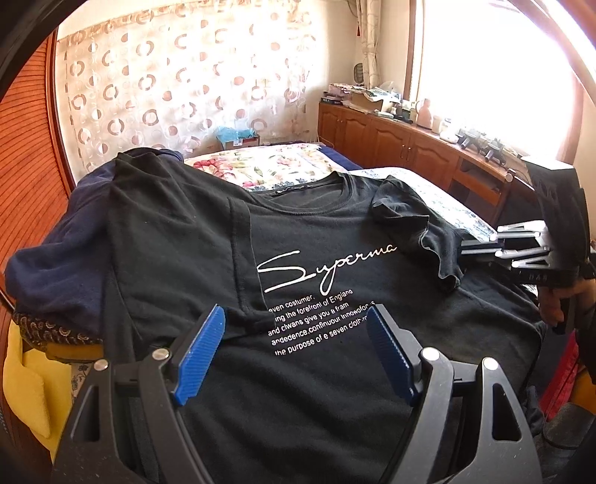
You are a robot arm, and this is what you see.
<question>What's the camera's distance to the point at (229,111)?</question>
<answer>1.67m</answer>
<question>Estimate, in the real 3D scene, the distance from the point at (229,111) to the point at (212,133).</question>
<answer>0.25m</answer>
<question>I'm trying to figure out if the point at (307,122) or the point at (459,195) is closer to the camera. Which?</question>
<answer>The point at (459,195)</answer>
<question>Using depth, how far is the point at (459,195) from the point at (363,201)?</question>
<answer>1.24m</answer>
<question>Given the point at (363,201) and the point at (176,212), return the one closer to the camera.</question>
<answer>The point at (176,212)</answer>
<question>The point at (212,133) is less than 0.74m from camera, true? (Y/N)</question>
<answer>N</answer>
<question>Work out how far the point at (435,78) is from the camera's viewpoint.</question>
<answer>1.24m</answer>
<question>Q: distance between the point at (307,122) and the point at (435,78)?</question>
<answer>1.32m</answer>
